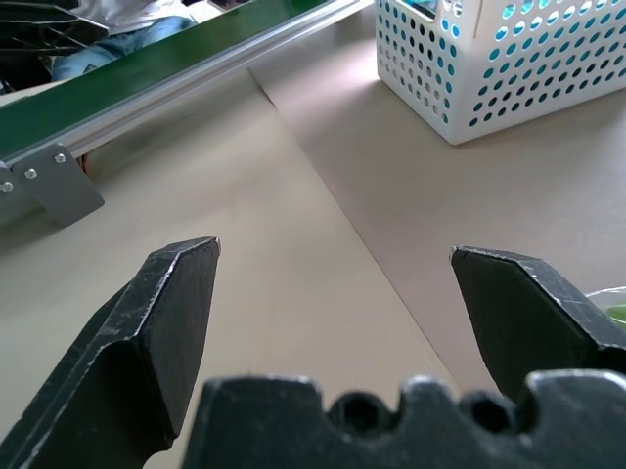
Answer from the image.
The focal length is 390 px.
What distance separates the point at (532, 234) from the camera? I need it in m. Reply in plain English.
The picture puts the point at (532, 234) at a depth of 0.280 metres.
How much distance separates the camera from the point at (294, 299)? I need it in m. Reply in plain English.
The distance from the camera to the point at (294, 299) is 0.264 metres.
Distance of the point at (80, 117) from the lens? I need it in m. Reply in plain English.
Measured from the camera, the point at (80, 117) is 0.315 metres away.
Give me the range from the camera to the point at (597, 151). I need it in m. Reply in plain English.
The point at (597, 151) appears at a camera distance of 0.330 metres.
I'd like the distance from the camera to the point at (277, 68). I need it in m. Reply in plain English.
The z-distance from the camera to the point at (277, 68) is 0.489 metres.
